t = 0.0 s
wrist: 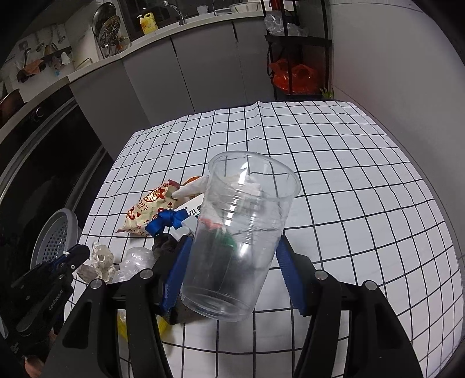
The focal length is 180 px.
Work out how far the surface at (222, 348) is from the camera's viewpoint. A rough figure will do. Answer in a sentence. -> The surface at (222, 348) is at a depth of 13 centimetres.
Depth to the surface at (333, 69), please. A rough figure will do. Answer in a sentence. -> The depth of the surface at (333, 69) is 52 centimetres.
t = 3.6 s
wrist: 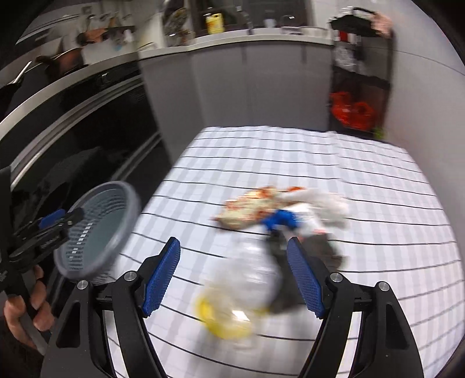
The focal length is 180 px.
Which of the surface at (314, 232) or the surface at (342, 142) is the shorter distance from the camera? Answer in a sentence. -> In the comparison between the surface at (314, 232) and the surface at (342, 142), the closer to the camera is the surface at (314, 232).
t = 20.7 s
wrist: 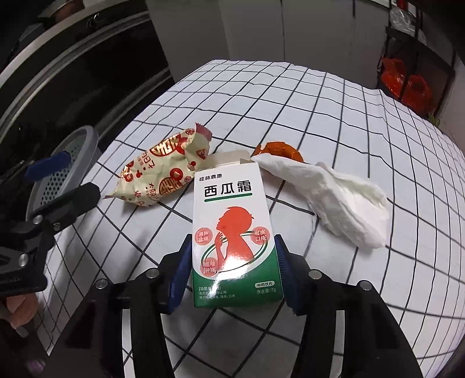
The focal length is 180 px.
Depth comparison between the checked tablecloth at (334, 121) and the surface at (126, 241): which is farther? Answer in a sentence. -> Between the checked tablecloth at (334, 121) and the surface at (126, 241), the more distant from the lens is the checked tablecloth at (334, 121).
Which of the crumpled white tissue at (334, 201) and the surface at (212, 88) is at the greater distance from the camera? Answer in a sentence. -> Comparing the surface at (212, 88) and the crumpled white tissue at (334, 201), the more distant object is the surface at (212, 88).
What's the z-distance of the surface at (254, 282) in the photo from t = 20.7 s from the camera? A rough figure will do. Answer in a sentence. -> The distance from the camera to the surface at (254, 282) in the photo from t = 20.7 s is 9 centimetres.
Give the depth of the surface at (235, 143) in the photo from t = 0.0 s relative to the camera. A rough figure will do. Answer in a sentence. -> The surface at (235, 143) in the photo from t = 0.0 s sits 33 centimetres from the camera.
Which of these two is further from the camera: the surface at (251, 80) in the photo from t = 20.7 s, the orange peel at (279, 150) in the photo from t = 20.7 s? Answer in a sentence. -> Between the surface at (251, 80) in the photo from t = 20.7 s and the orange peel at (279, 150) in the photo from t = 20.7 s, the one lying at greater depth is the surface at (251, 80) in the photo from t = 20.7 s.
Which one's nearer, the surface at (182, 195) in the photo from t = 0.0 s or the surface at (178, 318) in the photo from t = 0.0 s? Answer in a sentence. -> For the surface at (182, 195) in the photo from t = 0.0 s versus the surface at (178, 318) in the photo from t = 0.0 s, closer to the camera is the surface at (178, 318) in the photo from t = 0.0 s.
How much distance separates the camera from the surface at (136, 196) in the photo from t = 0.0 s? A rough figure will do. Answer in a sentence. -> The surface at (136, 196) in the photo from t = 0.0 s appears at a camera distance of 30 centimetres.
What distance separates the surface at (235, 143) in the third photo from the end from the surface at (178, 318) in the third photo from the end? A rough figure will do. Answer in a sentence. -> The direct distance between the surface at (235, 143) in the third photo from the end and the surface at (178, 318) in the third photo from the end works out to 30 centimetres.
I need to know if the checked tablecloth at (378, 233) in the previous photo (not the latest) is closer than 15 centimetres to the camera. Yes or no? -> No.
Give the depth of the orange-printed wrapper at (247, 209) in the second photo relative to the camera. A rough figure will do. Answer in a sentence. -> The z-distance from the camera to the orange-printed wrapper at (247, 209) in the second photo is 26 centimetres.
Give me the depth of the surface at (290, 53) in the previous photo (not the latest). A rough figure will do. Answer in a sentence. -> The surface at (290, 53) in the previous photo (not the latest) has a depth from the camera of 74 centimetres.
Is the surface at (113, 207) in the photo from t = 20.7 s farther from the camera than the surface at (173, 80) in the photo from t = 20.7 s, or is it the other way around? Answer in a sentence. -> Depth comparison of the surface at (113, 207) in the photo from t = 20.7 s and the surface at (173, 80) in the photo from t = 20.7 s: the farther is the surface at (173, 80) in the photo from t = 20.7 s.
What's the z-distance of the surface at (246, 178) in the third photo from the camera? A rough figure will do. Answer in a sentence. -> The camera depth at the surface at (246, 178) in the third photo is 12 centimetres.
